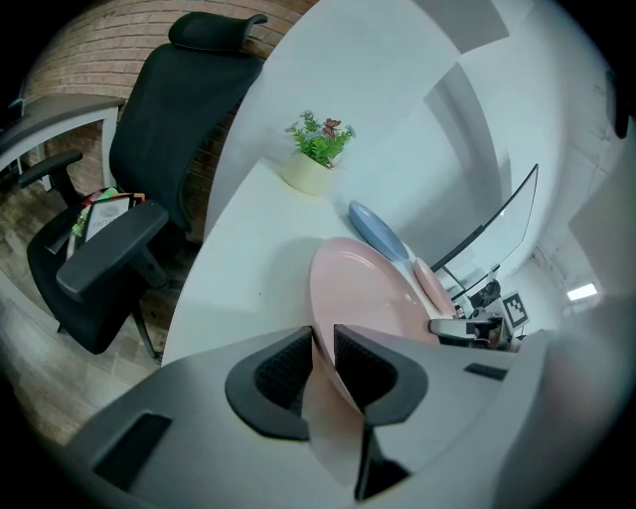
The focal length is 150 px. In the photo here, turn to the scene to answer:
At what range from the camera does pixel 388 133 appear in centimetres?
36.7

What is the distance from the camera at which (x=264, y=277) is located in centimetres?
13.9

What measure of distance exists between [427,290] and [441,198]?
0.737 meters

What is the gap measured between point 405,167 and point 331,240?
728 mm

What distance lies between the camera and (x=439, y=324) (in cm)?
18.7

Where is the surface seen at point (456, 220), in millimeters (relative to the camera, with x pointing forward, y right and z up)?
(925, 1060, 261)

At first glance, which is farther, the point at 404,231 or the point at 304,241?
the point at 404,231

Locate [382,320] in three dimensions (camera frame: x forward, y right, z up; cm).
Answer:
(18.1, 8.1, -8.9)

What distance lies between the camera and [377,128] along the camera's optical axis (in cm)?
35.6

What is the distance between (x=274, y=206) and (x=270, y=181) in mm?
97

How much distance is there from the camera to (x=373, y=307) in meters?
0.186

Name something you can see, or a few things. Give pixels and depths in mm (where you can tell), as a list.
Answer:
- small potted plant (318, 154): 295 mm
- black chair (169, 130)

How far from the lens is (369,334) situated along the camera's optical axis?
8.9cm

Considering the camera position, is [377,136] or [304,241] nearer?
[304,241]

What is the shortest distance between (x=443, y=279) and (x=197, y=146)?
244.3cm

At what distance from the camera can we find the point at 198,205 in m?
0.591

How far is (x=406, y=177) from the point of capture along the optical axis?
66.8 cm

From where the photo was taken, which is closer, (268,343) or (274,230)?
(268,343)
